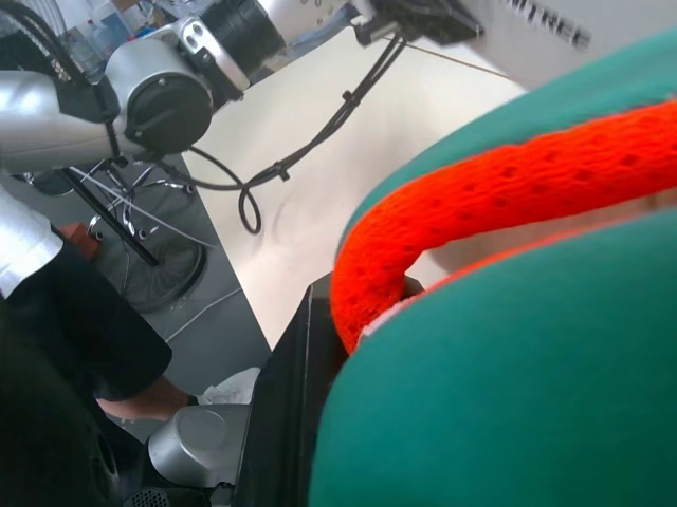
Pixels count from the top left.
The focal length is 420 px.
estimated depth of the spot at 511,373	0.06 m
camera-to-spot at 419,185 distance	0.06 m
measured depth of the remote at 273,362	Can't see any remote
